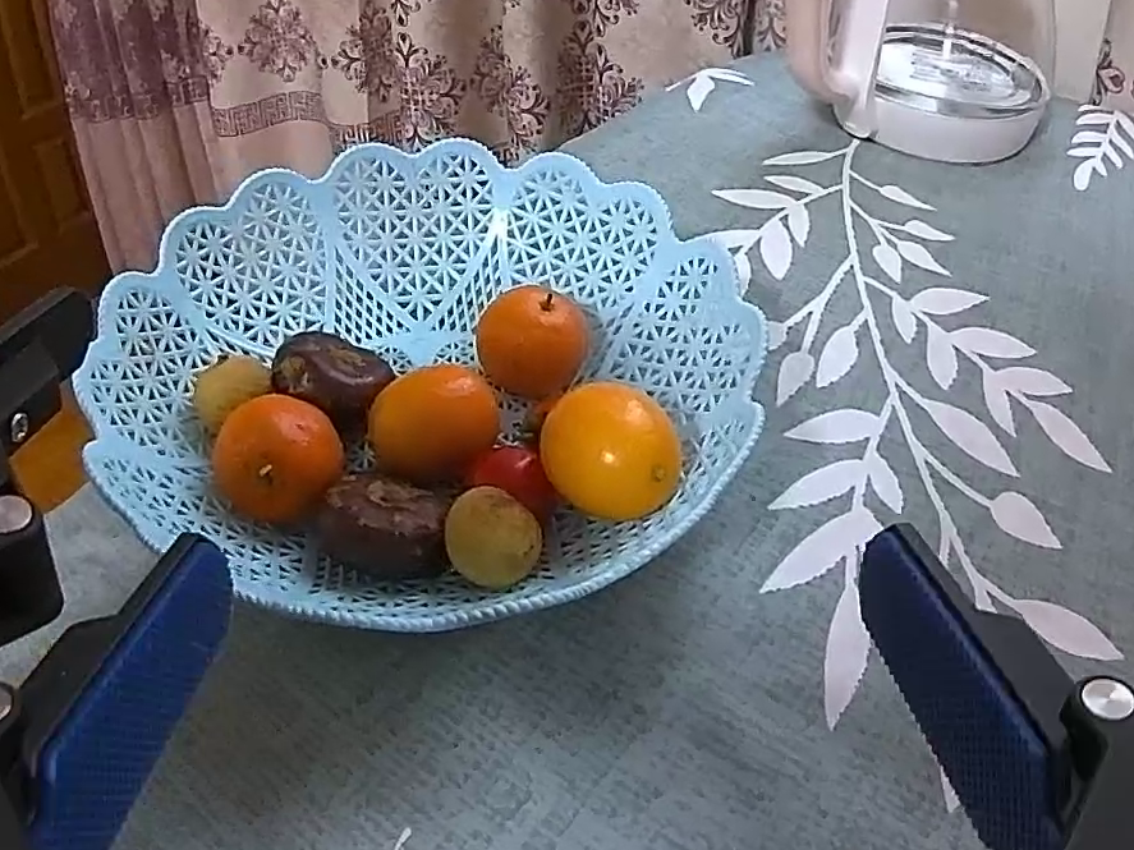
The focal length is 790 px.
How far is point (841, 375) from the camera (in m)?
0.29
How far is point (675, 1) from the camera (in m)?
0.67
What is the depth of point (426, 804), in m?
0.17
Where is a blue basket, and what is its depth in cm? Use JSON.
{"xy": [393, 249], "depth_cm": 32.0}
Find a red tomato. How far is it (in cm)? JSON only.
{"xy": [513, 469], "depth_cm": 22.8}
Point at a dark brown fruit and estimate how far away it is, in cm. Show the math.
Pixel: (385, 527)
Opposite edges: (323, 510), (444, 542)
Size in pixels = √((444 − 323)² + (542 − 510)²) = 125 px
Actual size ≈ 3.5 cm
Depth = focal length × actual size ÷ size in pixels = 790 × 3.5 ÷ 125 = 22.1 cm
